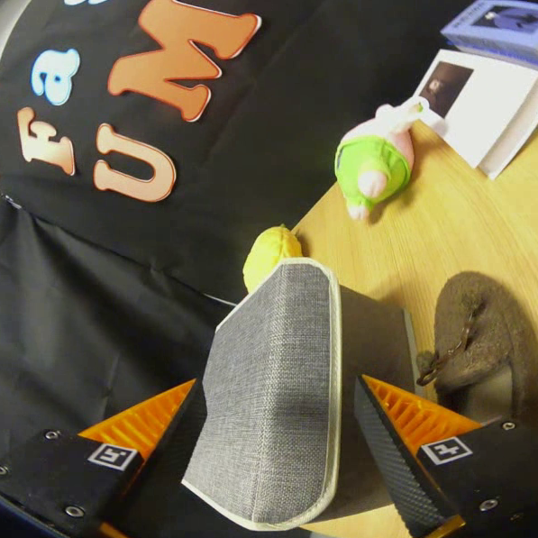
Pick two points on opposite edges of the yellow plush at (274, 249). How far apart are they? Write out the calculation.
Actual size ≈ 14.5 cm
Opposite edges: (242, 273), (295, 234)
Size in pixels = √((295 - 242)² + (273 - 234)²) = 66 px
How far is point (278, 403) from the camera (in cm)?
17.7
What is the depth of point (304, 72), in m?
0.52
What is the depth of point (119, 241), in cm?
105.0
